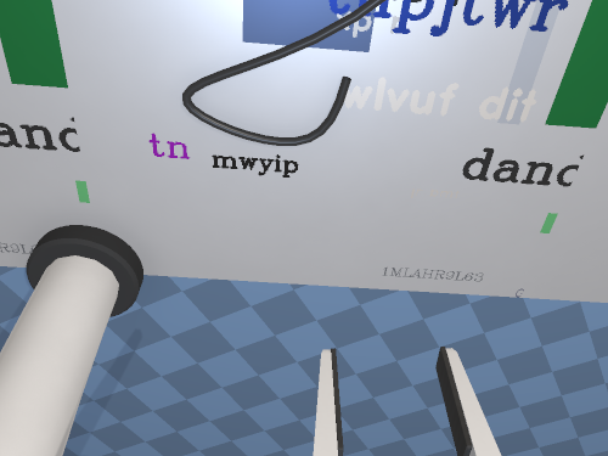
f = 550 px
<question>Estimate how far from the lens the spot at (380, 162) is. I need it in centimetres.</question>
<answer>40.2 centimetres</answer>
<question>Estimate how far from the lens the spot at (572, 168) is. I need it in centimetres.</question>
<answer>40.4 centimetres</answer>
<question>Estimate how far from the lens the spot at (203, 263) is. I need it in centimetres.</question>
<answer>46.2 centimetres</answer>
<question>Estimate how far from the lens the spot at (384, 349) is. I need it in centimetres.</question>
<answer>52.8 centimetres</answer>
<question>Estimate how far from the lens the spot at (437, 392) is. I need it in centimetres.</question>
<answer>56.9 centimetres</answer>
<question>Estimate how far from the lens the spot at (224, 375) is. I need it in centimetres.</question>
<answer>55.2 centimetres</answer>
